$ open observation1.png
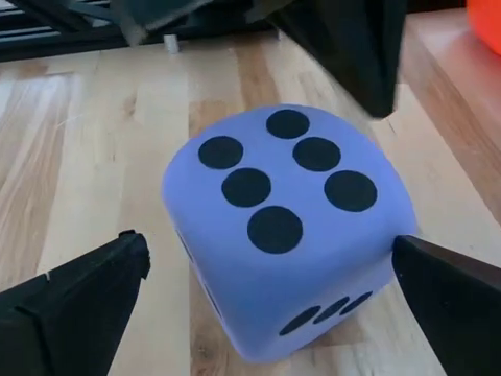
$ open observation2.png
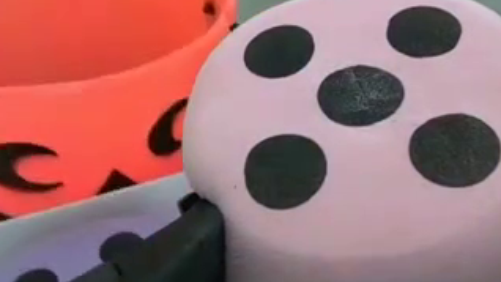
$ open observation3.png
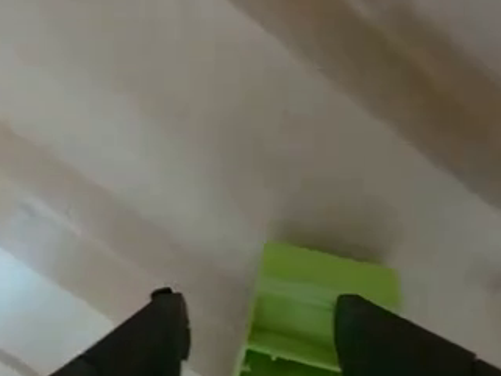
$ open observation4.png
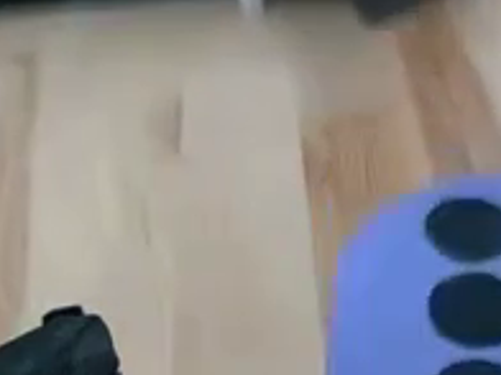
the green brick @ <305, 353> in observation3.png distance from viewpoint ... 11 centimeters
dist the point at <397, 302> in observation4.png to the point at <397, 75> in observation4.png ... 20 centimeters
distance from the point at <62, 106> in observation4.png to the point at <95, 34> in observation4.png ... 5 centimeters
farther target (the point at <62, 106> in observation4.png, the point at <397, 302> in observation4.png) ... the point at <62, 106> in observation4.png
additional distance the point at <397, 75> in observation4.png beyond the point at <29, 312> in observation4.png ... 6 centimeters
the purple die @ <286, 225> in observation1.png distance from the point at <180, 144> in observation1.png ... 16 centimeters
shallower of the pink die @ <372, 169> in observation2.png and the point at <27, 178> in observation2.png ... the pink die @ <372, 169> in observation2.png
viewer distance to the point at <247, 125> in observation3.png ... 11 centimeters
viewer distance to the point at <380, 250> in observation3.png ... 12 centimeters
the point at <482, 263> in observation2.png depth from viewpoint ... 8 centimeters
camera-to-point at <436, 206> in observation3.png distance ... 11 centimeters
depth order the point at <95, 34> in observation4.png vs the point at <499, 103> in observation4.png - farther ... the point at <95, 34> in observation4.png
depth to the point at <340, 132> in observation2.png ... 10 centimeters
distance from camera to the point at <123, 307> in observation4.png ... 26 centimeters
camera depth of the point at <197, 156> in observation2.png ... 11 centimeters
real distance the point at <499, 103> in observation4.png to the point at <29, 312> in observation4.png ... 18 centimeters
